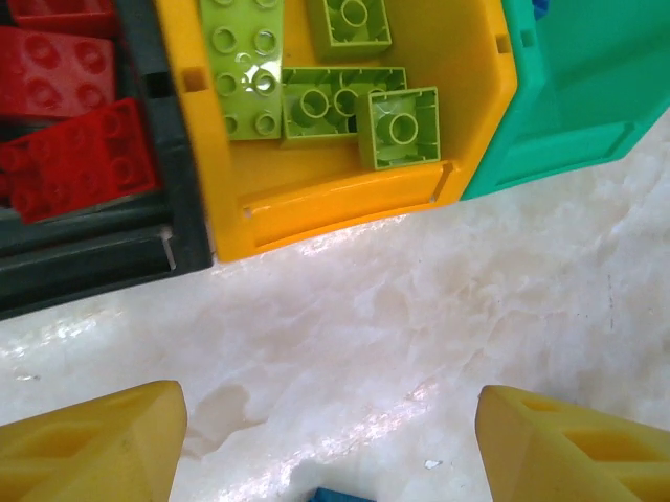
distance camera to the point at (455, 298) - 0.243 m.
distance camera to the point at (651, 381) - 0.301 m.
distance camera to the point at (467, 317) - 0.246 m.
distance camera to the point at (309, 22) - 0.202 m.
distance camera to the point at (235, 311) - 0.201 m.
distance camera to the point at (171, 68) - 0.115 m.
